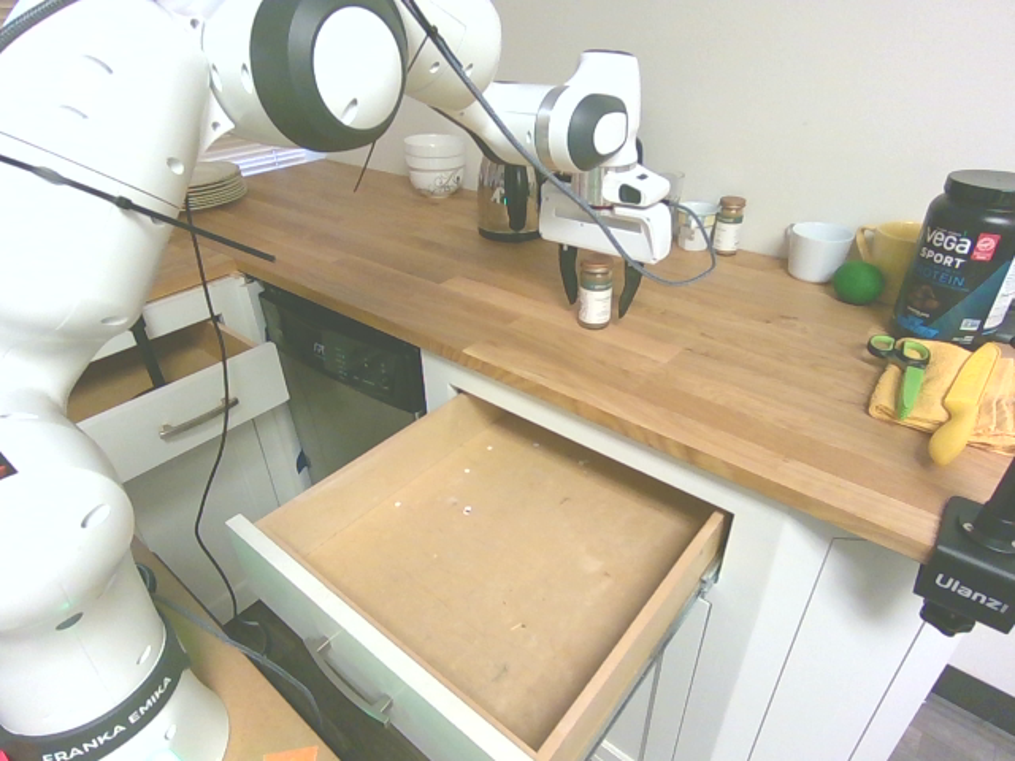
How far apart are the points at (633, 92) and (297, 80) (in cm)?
51.0
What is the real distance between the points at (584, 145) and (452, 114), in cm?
15.1
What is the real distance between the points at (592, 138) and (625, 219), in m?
0.156
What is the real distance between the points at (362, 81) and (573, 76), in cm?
41.4
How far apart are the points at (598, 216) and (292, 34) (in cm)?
55.9
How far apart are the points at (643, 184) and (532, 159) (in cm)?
14.9
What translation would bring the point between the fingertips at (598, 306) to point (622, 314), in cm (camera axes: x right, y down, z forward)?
3.0, 1.6, -3.5
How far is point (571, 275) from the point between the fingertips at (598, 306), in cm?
6.3
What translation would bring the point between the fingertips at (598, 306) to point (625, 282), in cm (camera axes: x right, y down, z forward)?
2.9, -2.6, -6.3
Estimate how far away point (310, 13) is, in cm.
35.1
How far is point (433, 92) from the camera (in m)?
0.532
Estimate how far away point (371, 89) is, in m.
0.384
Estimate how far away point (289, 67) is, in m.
0.356
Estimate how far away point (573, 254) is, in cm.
91.2
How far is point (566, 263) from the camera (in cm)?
92.7
